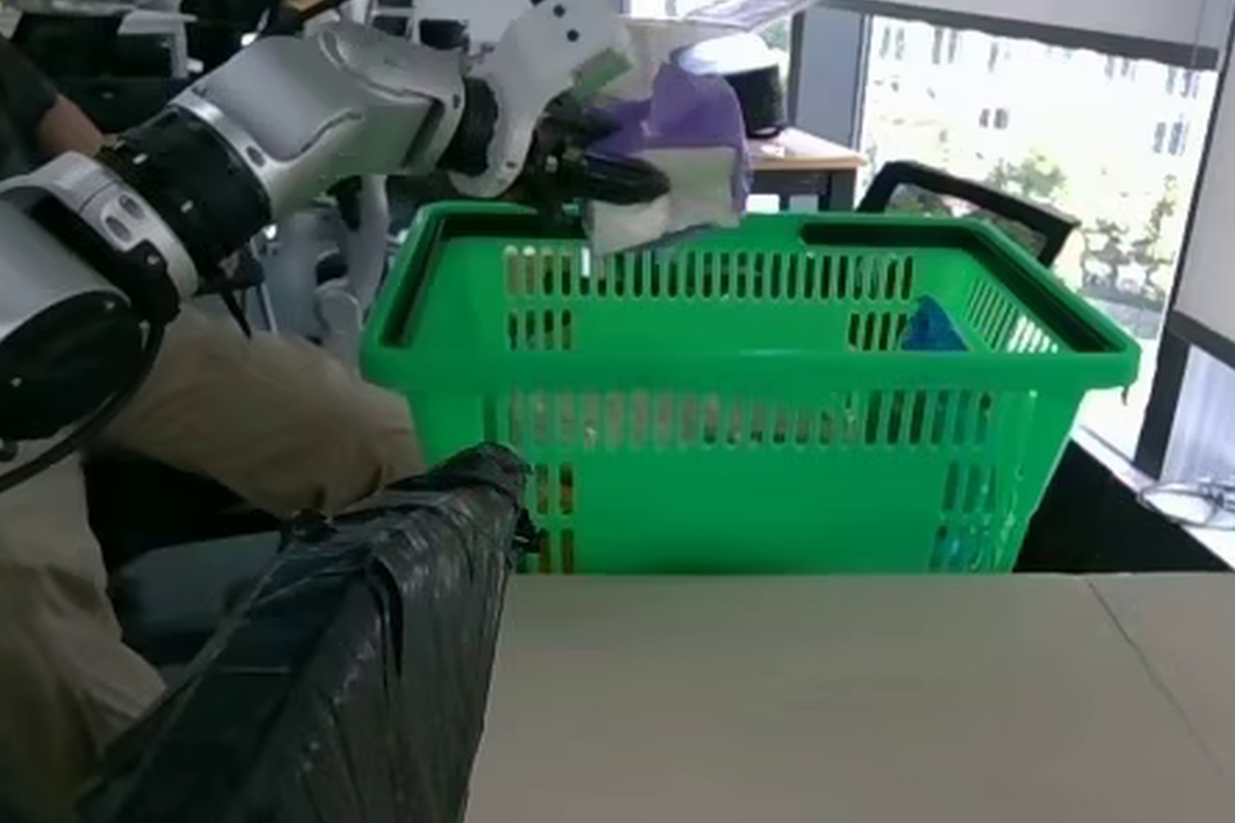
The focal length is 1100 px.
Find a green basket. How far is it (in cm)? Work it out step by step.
Position in the image: (880, 454)
Edges: (383, 384), (1078, 405)
Apparent size = √((1078 − 383)² + (405 − 384)²) = 695 px
Real size ≈ 35.7 cm
Depth = focal length × real size ÷ apparent size = 1100 × 35.7 ÷ 695 = 56.5 cm
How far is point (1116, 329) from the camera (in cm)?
59.4
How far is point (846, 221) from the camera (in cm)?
77.2
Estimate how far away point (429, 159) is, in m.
0.474
